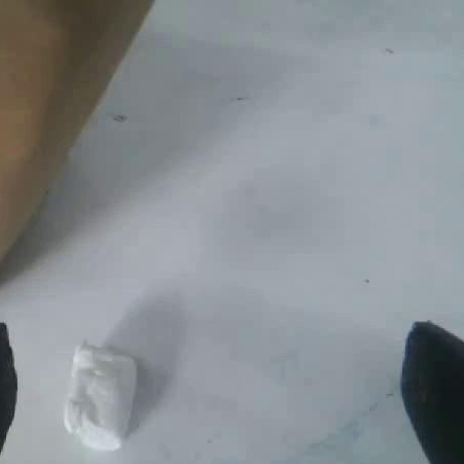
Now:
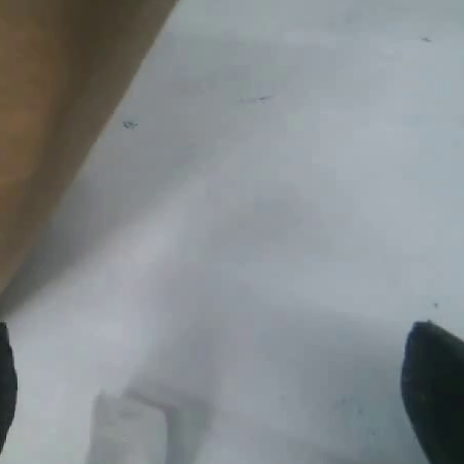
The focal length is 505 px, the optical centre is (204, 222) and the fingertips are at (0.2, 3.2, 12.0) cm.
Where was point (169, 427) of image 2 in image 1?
[138, 373]
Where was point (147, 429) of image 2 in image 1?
[119, 370]
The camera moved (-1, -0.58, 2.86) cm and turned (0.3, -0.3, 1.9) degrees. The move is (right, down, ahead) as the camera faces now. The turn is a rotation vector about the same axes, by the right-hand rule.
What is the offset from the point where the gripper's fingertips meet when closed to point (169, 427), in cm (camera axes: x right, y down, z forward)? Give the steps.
Match in image 1: (138, 373)
Lens distortion: small
Without the rotation = (138, 373) rotated by (-0.3, 0.3, -1.9) degrees = (146, 378)
Shift in y = 378 − 427 = -49 px
Pixels from centre = 378 − 222 = 156 px
Depth = (focal length × move down − pixels from centre × move ahead) ÷ shift = (505 × (-0.58) − 156 × 2.86) ÷ (-49) = (-292.9 − 446.16) ÷ (-49) = -739.06 ÷ (-49) = 15.1 cm
Right of the camera = (x − centre x) × depth ÷ focal length = (169 − 204) × 15.1 ÷ 505 = -1.0 cm
Down from the camera = (y − centre y) × depth ÷ focal length = (427 − 222) × 15.1 ÷ 505 = 6.1 cm
From the fingertips = (right, down, depth) − fingertips = (-1.0, 6.1, 15.1) − (0.2, 3.2, 12.0) = (-1.2, 2.9, 3.1) cm
Between the fingers? no
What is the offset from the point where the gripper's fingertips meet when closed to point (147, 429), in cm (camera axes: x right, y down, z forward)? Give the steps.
Match in image 1: (119, 370)
Lens distortion: small
Without the rotation = (119, 370) rotated by (-0.3, 0.3, -1.9) degrees = (127, 375)
Shift in y = 375 − 429 = -54 px
Pixels from centre = 375 − 222 = 153 px
Depth = (focal length × move down − pixels from centre × move ahead) ÷ shift = (505 × (-0.58) − 153 × 2.86) ÷ (-54) = (-292.9 − 437.58) ÷ (-54) = -730.48 ÷ (-54) = 13.5 cm
Right of the camera = (x − centre x) × depth ÷ focal length = (147 − 204) × 13.5 ÷ 505 = -1.5 cm
Down from the camera = (y − centre y) × depth ÷ focal length = (429 − 222) × 13.5 ÷ 505 = 5.5 cm
From the fingertips = (right, down, depth) − fingertips = (-1.5, 5.5, 13.5) − (0.2, 3.2, 12.0) = (-1.7, 2.3, 1.5) cm
Between the fingers? no
